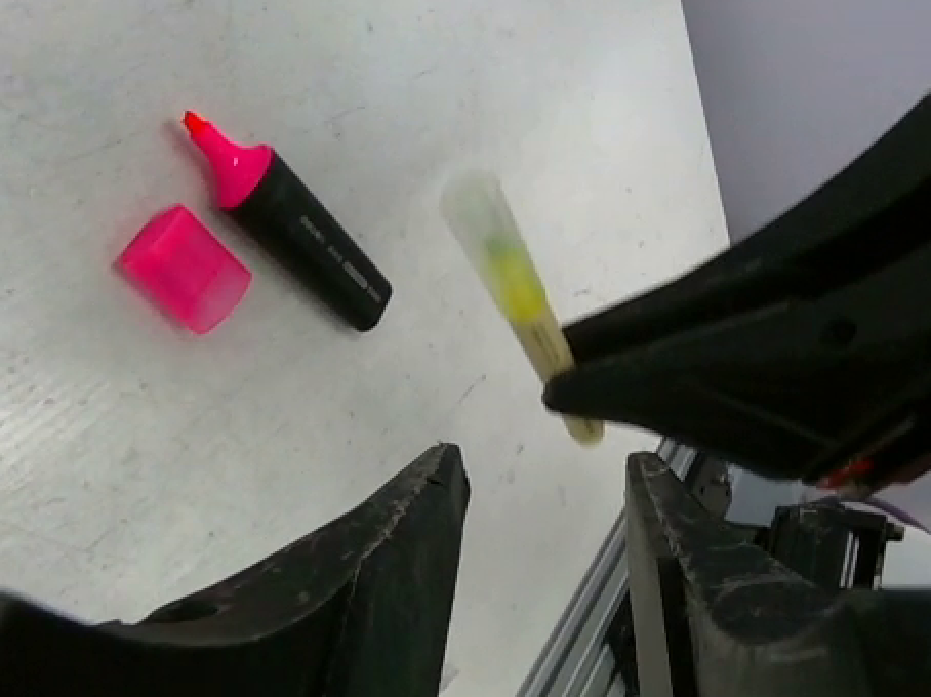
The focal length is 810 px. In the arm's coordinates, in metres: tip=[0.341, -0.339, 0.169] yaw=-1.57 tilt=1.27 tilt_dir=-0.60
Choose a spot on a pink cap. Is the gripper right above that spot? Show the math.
Pink cap: pixel (173, 259)
Spot straight below the gripper: (79, 442)
Gap right in the image ≈ 0.017 m
Gap up in the image ≈ 0.052 m
Image right, in the arm's axes = (cos(yaw), sin(yaw)) = (cos(-1.57), sin(-1.57)) = (0.001, -1.000)
Image up, in the arm's axes = (-sin(yaw), cos(yaw)) = (1.000, 0.001)
Move = gap right × image right + gap up × image up = 0.017 × (0.001, -1.000) + 0.052 × (1.000, 0.001) = (0.052, -0.017) m
New position = tip + move = (0.341, -0.339) + (0.052, -0.017) = (0.393, -0.356) m
Length of the move = √(0.052² + (-0.017)²) = 0.055 m
Lined up (within 0.02 m)? 0.055 ≥ 0.02, so no
